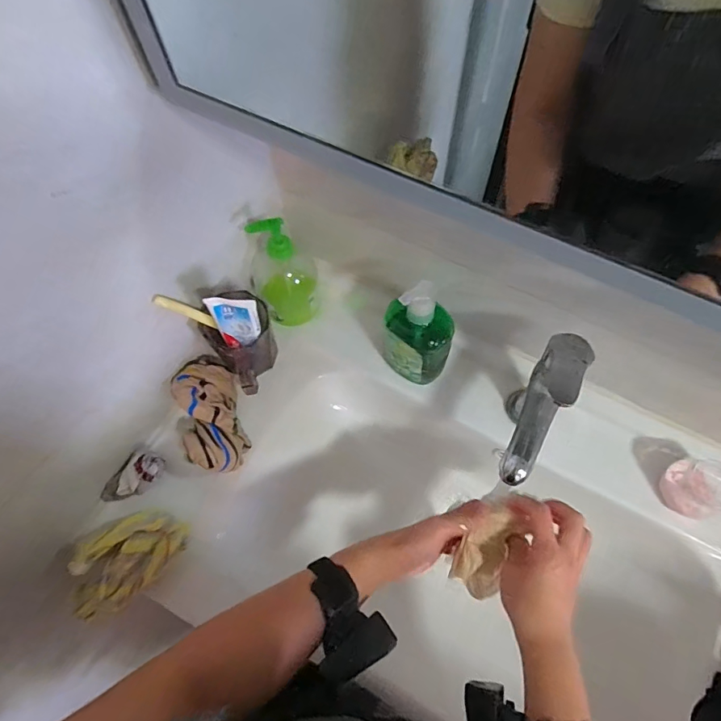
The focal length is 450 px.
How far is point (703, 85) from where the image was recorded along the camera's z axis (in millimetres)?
450

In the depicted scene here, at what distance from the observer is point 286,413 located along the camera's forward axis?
0.609m

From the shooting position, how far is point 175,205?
1.493ft

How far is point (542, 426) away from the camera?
0.447 m

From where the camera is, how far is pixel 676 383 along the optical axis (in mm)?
533

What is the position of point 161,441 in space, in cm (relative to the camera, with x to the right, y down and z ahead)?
(-25.1, 10.4, 57.6)

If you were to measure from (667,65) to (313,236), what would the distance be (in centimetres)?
42.2

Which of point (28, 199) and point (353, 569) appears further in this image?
point (353, 569)

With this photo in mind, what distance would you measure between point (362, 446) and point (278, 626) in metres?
0.312

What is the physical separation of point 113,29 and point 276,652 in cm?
47.4

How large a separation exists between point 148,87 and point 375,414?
0.440 m

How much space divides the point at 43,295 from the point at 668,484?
25.34 inches

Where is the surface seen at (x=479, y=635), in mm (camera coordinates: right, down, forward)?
(157, 364, 566)

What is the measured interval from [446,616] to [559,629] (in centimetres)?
25.7

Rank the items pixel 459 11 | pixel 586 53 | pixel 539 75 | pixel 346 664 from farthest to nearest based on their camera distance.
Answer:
pixel 459 11 → pixel 539 75 → pixel 586 53 → pixel 346 664

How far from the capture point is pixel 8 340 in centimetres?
35.9

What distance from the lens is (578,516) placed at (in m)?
0.411

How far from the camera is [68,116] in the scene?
0.336 m

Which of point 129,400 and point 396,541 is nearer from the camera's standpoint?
point 396,541

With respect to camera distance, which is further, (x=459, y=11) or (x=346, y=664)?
(x=459, y=11)

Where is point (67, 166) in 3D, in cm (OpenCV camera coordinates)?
(-21.2, -13.9, 34.8)

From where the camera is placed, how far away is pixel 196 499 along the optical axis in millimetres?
550

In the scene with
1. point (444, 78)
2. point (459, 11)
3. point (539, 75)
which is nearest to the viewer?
point (539, 75)
